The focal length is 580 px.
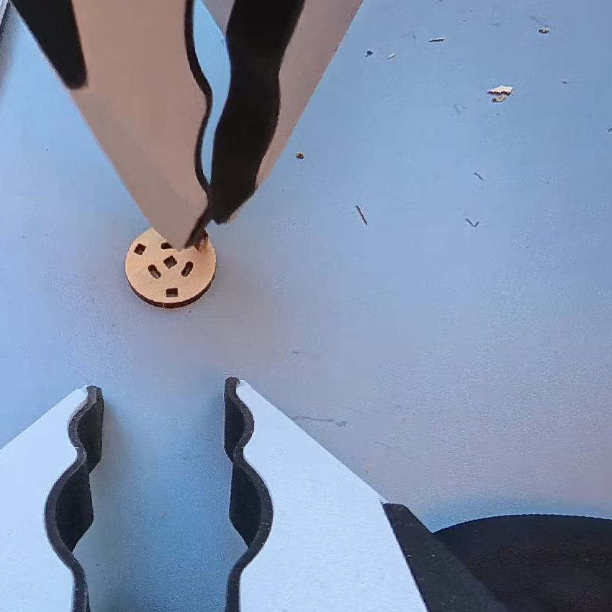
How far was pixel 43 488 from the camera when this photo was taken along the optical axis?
3.39 inches

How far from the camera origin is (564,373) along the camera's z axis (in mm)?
171

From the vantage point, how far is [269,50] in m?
0.125

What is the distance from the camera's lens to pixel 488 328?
0.175m

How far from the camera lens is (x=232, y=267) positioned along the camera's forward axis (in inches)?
6.83

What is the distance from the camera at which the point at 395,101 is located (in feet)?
0.688

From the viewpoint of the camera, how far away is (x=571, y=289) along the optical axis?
0.184m

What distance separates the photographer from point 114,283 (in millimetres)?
166

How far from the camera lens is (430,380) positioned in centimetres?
16.5
